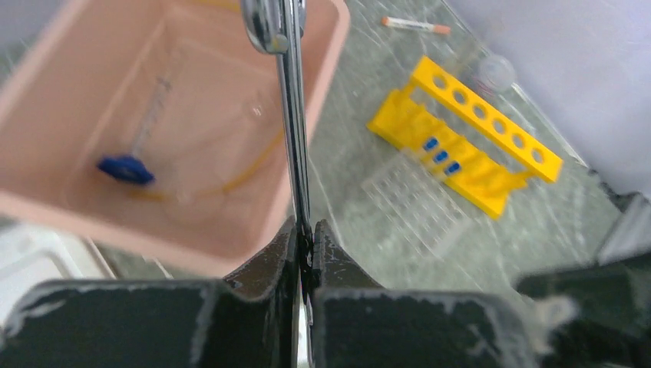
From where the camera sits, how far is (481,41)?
0.576 metres

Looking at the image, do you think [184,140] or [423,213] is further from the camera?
[423,213]

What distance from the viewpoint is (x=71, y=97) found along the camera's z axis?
280 millimetres

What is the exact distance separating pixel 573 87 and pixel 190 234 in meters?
0.645

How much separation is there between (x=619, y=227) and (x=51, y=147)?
77.8 centimetres

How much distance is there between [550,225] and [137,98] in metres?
0.600

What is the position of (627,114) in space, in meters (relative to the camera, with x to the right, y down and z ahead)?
(0.486, -0.115, 0.525)

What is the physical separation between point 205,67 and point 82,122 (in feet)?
0.538

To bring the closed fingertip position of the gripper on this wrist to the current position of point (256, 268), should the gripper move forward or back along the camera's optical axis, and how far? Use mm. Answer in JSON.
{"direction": "back", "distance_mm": 61}

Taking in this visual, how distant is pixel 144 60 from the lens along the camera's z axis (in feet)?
1.214

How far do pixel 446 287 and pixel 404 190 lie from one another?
0.458ft

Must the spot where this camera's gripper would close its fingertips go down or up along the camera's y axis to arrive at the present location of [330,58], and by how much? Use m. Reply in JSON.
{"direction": "up", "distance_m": 0.135}

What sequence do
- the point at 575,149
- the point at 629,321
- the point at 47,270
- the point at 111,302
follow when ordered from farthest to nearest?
1. the point at 575,149
2. the point at 47,270
3. the point at 629,321
4. the point at 111,302

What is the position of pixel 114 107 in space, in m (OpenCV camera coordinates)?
(-0.221, -0.082, 0.345)

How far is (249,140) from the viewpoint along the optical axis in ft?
1.351

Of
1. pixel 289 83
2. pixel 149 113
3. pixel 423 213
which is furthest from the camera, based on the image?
pixel 423 213

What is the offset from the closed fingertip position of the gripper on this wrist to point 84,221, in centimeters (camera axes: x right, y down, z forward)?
(-15.5, 0.7, 7.0)

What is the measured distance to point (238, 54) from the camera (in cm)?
42.4

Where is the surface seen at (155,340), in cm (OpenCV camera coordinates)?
(-1.6, 1.4, 3.1)

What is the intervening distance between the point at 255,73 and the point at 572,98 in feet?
1.774

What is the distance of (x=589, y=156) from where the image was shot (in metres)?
0.611

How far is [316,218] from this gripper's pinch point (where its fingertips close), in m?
0.265

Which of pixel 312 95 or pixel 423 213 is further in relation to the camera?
pixel 423 213

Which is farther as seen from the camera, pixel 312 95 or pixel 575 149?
pixel 575 149

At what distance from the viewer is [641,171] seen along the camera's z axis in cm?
56.2

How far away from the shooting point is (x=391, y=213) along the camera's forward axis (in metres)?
0.442

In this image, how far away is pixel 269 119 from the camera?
42.6 cm
